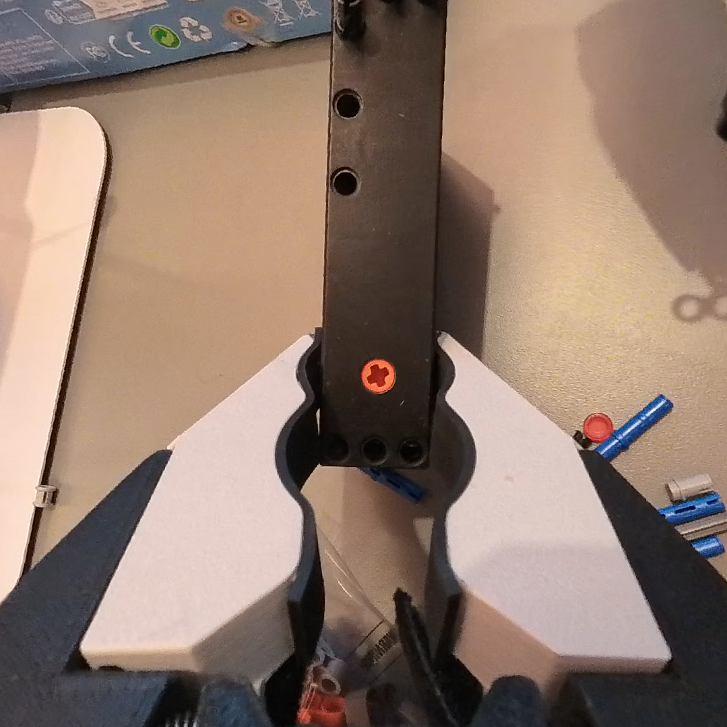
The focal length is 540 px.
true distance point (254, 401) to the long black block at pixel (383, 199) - 5.0 centimetres
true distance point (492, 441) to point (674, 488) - 7.4 centimetres
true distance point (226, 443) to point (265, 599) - 3.4 centimetres
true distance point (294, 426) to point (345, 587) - 9.3 centimetres
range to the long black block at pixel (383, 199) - 11.8 centimetres
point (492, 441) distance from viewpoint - 9.4 centimetres
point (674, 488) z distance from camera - 13.6 centimetres
